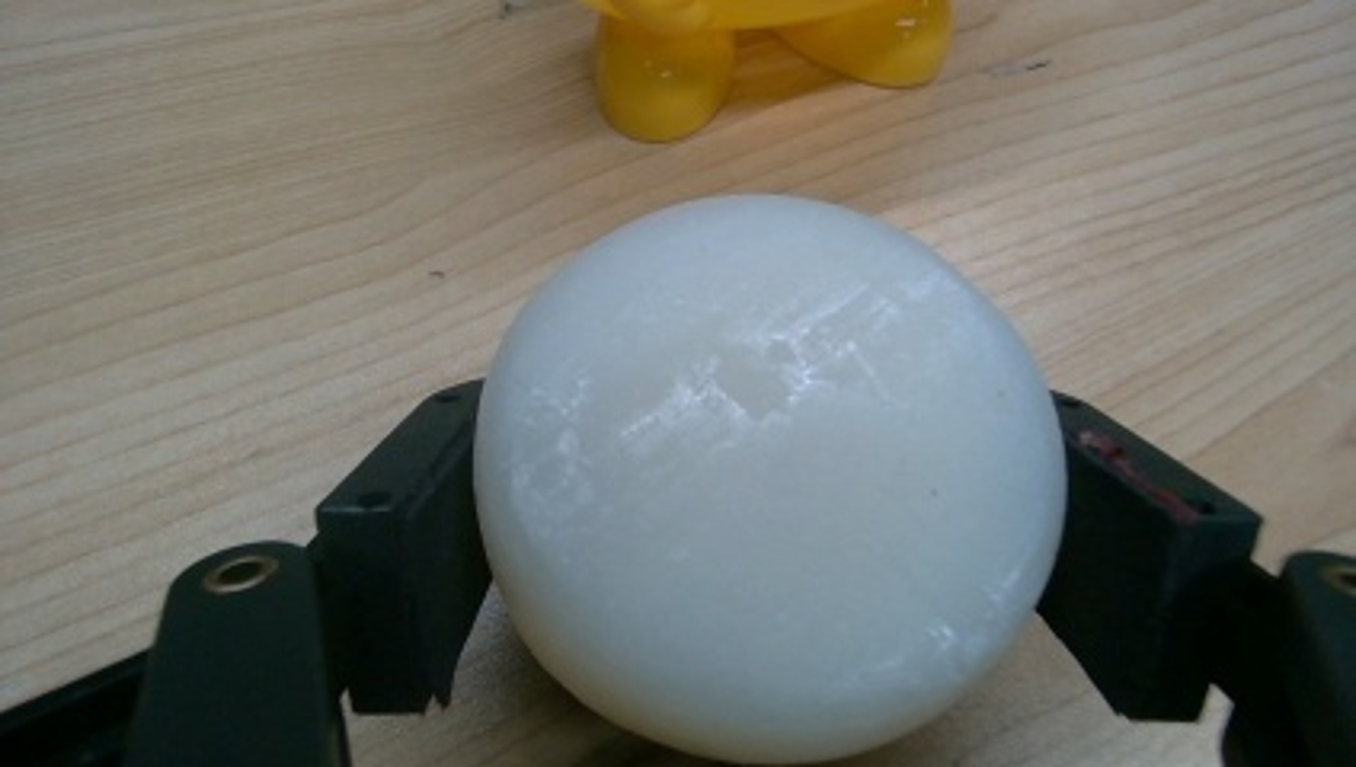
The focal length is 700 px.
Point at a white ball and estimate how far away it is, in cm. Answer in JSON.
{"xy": [769, 455], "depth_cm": 6.7}
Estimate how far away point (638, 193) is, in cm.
15.2
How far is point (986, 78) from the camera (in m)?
0.173
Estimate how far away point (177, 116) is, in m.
0.160
